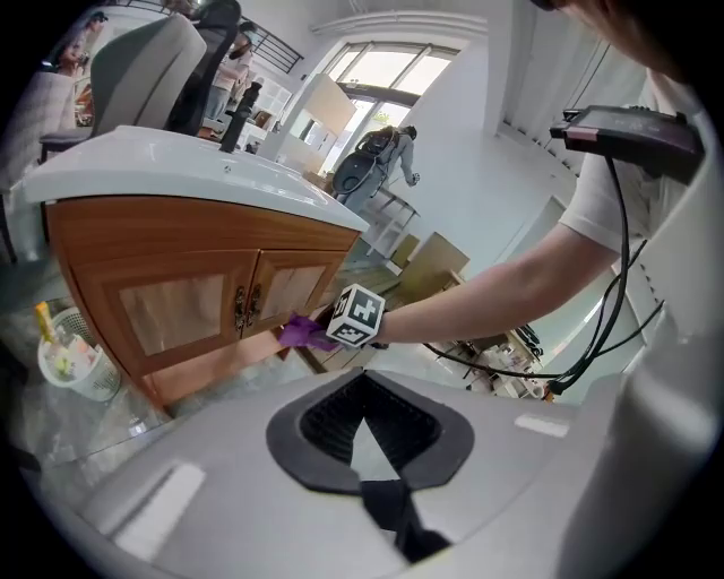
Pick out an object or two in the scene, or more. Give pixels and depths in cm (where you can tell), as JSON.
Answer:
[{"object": "cloth", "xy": [300, 331], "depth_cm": 38.4}, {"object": "cabinet", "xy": [194, 295]}]

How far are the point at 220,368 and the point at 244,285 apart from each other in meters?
0.502

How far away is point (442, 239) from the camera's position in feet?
7.719

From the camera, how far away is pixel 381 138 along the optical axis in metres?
1.445

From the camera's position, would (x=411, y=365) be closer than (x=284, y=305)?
No

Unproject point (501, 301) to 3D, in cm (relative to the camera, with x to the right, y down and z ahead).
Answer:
(19.2, 2.0, 19.8)

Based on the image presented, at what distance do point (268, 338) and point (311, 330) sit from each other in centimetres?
51.4

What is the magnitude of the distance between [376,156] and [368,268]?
127.2 cm

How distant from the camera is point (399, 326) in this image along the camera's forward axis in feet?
0.945

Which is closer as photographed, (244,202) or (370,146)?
(244,202)

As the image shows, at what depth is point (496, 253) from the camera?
2.062m

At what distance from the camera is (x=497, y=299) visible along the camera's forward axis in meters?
0.202

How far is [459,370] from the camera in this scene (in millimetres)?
1878

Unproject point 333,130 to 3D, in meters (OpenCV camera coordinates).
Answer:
(-0.577, -3.044, 2.605)

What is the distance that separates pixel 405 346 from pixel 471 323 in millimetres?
1561

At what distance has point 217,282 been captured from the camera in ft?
0.811

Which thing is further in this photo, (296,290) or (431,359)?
(431,359)

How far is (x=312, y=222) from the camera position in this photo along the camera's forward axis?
33.8 cm
